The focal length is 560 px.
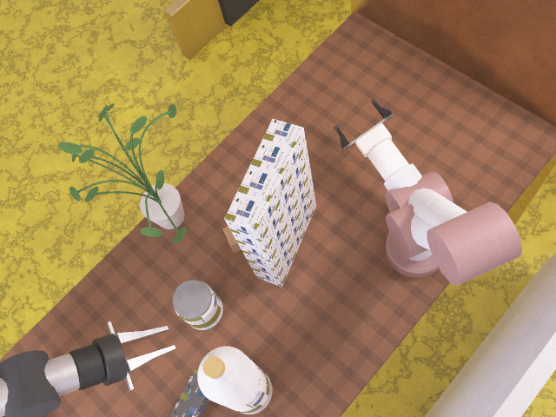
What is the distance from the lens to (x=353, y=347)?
1102mm

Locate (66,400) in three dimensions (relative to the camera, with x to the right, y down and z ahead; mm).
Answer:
(-430, 389, 1133)

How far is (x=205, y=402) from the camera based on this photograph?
3.533 feet

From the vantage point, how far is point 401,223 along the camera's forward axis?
3.294ft

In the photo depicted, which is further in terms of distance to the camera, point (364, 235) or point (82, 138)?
point (82, 138)

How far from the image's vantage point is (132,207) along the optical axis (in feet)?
7.155

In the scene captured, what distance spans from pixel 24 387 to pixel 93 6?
2258 mm

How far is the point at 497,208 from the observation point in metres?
0.807

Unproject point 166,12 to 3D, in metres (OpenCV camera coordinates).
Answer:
(-0.443, -0.778, 2.211)

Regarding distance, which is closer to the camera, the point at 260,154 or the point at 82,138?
the point at 260,154

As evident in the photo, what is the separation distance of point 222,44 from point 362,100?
1.294 m

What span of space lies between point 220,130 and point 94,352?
1.475 meters

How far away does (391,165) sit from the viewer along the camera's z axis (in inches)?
43.31

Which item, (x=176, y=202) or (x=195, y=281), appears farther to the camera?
(x=176, y=202)

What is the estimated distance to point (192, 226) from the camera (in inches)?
49.46

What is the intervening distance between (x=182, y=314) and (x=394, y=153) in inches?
20.51

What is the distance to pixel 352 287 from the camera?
3.775ft
